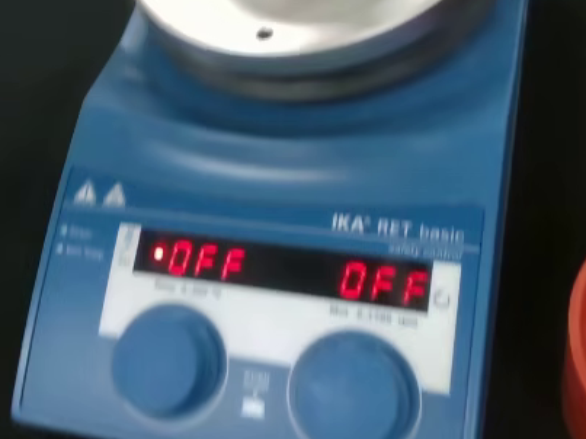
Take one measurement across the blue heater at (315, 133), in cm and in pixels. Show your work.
Physical size ≈ 16.1 cm
Edge pixels: (89, 93), (508, 168)
Size in pixels = √((508 − 89)² + (168 − 93)²) = 426 px
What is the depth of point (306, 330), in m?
0.290
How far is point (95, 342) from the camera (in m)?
0.312
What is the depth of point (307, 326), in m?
0.290
